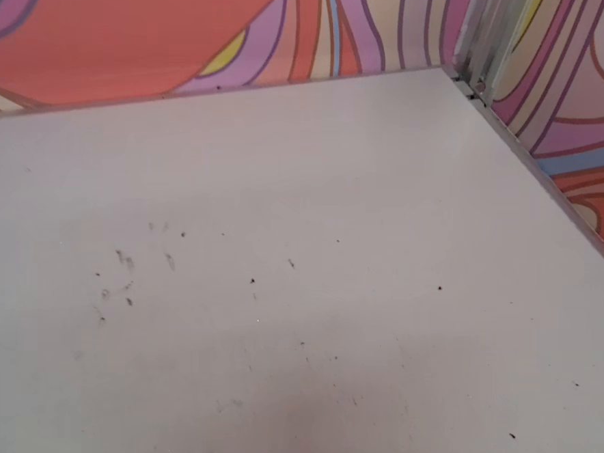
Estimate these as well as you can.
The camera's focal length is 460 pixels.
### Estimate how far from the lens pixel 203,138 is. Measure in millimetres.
Around 355 millimetres.

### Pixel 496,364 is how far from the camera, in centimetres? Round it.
Roughly 24 centimetres.

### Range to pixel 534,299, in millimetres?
About 273 millimetres.

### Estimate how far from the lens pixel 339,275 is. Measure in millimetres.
The camera is 276 millimetres from pixel 339,275.

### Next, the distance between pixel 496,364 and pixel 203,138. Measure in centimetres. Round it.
Around 25 centimetres.

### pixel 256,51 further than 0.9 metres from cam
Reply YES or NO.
NO.

